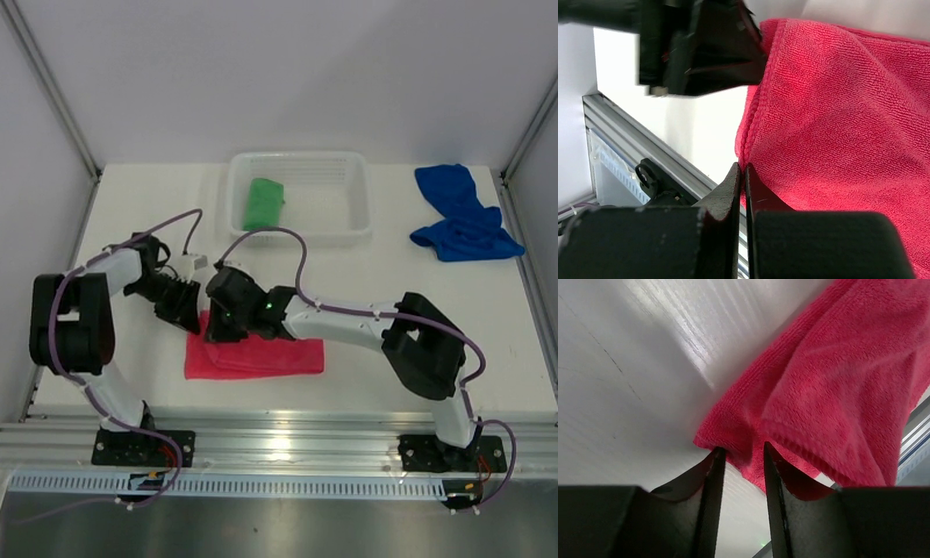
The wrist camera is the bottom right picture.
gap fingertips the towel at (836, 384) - 3 in
